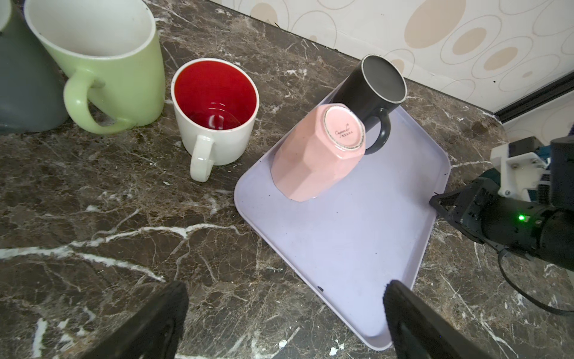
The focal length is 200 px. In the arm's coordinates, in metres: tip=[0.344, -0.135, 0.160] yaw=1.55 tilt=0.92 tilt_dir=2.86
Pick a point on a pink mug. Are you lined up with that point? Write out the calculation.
Pink mug: pixel (313, 161)
Where the gripper would land if lowered straight down: (237, 284)
Gap right in the image: about 0.053 m
Gap up in the image: about 0.105 m
Image right, in the arm's axes = (cos(yaw), sin(yaw)) = (cos(1.55), sin(1.55)) = (0.021, 1.000)
Image up, in the arm's axes = (-sin(yaw), cos(yaw)) = (-1.000, 0.021)
Move = gap right * image right + gap up * image up = 0.053 * (0.021, 1.000) + 0.105 * (-1.000, 0.021) = (-0.104, 0.055) m
Goal = tip + move = (0.344, -0.135) + (-0.104, 0.055) = (0.240, -0.080) m
Distance to move = sqrt((-0.104)^2 + 0.055^2) = 0.118 m
Lined up (within 0.02 m)? 0.118 >= 0.02, so no
